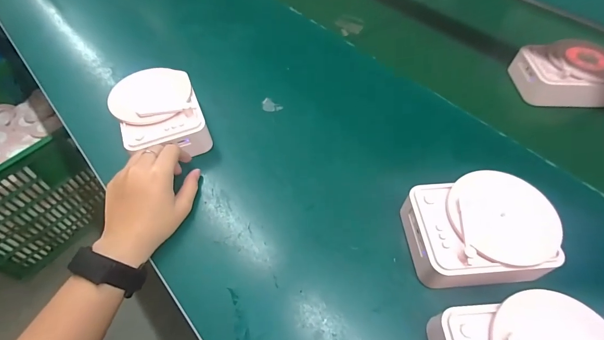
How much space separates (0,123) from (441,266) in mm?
1418

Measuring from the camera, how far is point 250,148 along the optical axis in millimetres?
433

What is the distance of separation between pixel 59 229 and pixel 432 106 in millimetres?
1185

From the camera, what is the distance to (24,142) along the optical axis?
38.11 inches

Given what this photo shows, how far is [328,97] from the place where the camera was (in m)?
0.496

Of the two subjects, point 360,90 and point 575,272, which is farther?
point 360,90

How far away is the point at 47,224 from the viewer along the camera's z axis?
1.013 meters

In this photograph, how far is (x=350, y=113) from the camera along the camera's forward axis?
47.5 cm

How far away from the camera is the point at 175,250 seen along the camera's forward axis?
1.127 feet

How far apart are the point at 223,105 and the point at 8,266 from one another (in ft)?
3.362

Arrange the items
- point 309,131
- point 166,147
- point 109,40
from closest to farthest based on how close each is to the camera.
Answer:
point 166,147
point 309,131
point 109,40

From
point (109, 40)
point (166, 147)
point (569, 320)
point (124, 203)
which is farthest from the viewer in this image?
point (109, 40)

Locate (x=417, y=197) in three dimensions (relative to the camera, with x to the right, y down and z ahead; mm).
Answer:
(120, 28, 333)

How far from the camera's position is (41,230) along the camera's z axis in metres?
1.012

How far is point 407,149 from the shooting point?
0.433m

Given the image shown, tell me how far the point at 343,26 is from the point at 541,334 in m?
0.546

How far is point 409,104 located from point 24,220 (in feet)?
3.694

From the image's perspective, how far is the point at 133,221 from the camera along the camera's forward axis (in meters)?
0.321

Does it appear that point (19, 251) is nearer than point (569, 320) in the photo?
No

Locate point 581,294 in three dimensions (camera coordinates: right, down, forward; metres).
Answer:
(0.283, 0.126, 0.323)

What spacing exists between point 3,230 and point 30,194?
128mm

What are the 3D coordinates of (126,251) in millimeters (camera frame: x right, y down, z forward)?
(-171, 79, 313)

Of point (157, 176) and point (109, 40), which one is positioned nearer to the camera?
point (157, 176)
